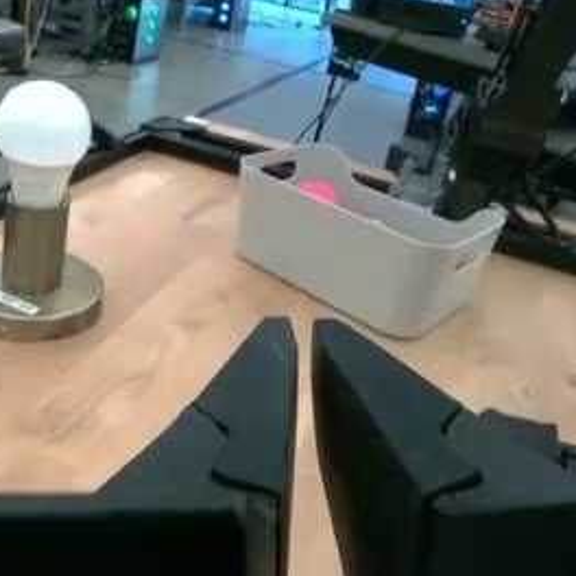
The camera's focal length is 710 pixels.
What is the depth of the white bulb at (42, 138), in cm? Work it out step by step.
Real span ≈ 7.6 cm
Endpoints: (42, 81), (42, 206)
Span in pixels = 206 - 81 = 125 px
Distance = focal length * real span / span in pixels = 710 * 7.6 / 125 = 43.2 cm
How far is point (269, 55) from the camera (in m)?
5.042
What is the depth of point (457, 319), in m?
0.580
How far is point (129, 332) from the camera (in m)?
0.476
